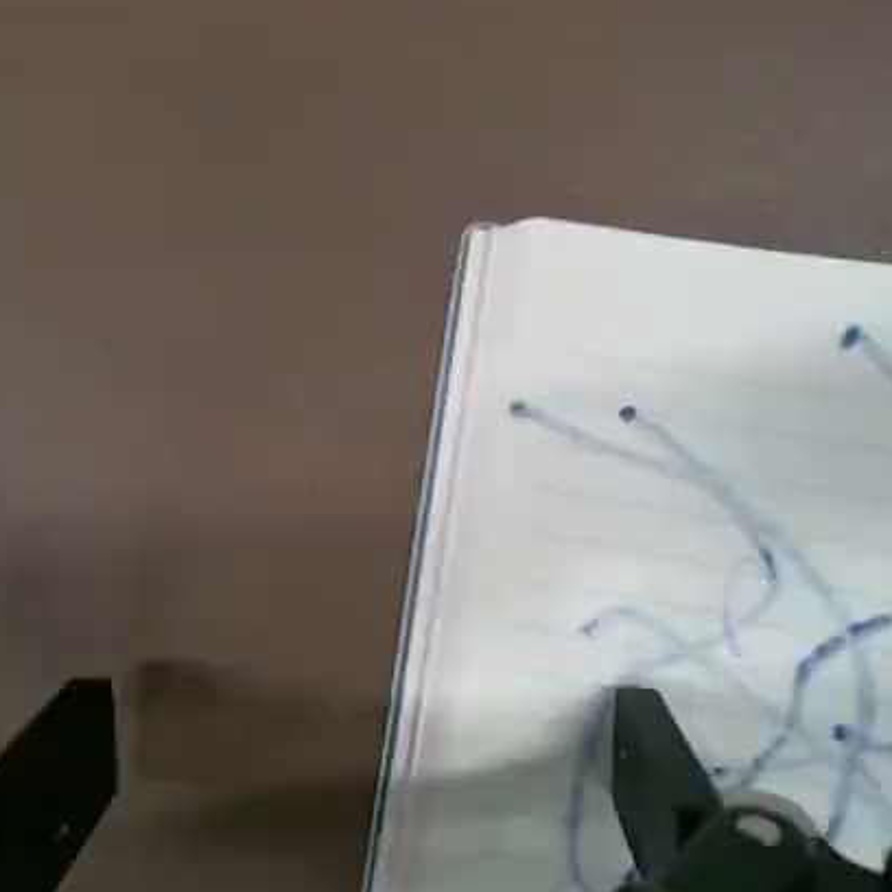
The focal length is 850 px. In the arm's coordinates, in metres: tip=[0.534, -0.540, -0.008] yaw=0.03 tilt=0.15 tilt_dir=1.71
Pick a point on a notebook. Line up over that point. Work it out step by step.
Notebook: at (781, 490)
Spot straight below the gripper: (367, 695)
Offset right in the image: about 0.071 m
Offset up in the image: about 0.039 m
Image right, in the arm's axes = (cos(yaw), sin(yaw)) = (cos(0.03), sin(0.03)) = (1.000, 0.030)
Image up, in the arm's axes = (-sin(yaw), cos(yaw)) = (-0.030, 1.000)
Move = offset right * image right + offset up * image up = 0.071 * (1.000, 0.030) + 0.039 * (-0.030, 1.000) = (0.070, 0.041) m
Target = tip + move = (0.534, -0.540) + (0.070, 0.041) = (0.604, -0.499) m
Distance to move = sqrt(0.070^2 + 0.041^2) = 0.081 m
Lined up before moving (within 0.02 m)? 0.081 >= 0.02, so no
